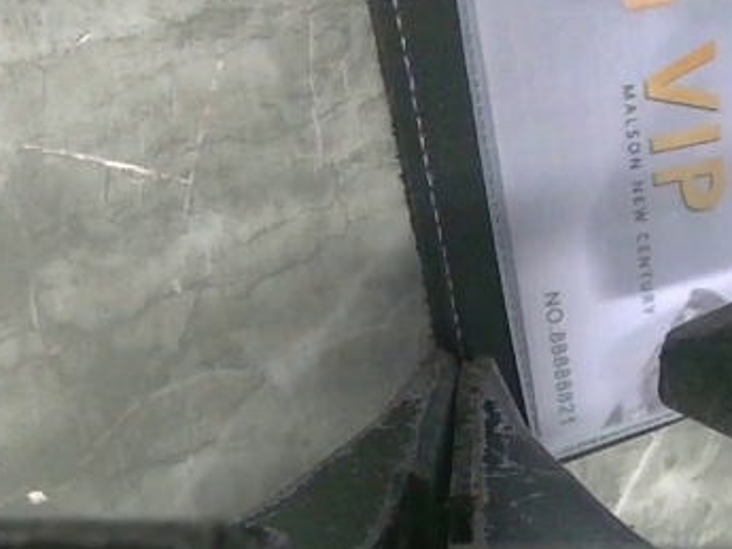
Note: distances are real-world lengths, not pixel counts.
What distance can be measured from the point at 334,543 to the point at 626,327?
0.09 meters

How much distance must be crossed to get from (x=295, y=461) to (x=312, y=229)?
0.126 feet

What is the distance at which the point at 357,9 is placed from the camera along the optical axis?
13.4 centimetres

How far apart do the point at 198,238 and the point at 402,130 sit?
3.4 centimetres

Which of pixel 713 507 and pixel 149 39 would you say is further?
pixel 713 507

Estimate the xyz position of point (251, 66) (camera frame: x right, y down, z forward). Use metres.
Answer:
(-0.016, -0.030, 0.133)

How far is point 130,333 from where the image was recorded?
140mm

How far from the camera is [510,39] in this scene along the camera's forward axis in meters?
0.13

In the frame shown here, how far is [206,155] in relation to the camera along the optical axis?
13.5 centimetres

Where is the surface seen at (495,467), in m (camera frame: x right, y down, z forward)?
(0.014, 0.020, 0.094)

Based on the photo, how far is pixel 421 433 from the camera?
4.15 inches

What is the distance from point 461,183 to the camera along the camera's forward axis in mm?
138

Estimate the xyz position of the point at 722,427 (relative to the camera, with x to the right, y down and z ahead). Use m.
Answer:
(0.047, 0.020, 0.116)

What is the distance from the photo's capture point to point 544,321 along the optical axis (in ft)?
0.48

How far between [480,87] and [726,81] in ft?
0.13

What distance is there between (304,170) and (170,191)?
19 mm

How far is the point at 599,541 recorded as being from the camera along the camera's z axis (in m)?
0.07

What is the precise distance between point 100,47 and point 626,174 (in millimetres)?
78

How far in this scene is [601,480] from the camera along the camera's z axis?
6.60 inches

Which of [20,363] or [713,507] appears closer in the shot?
[20,363]
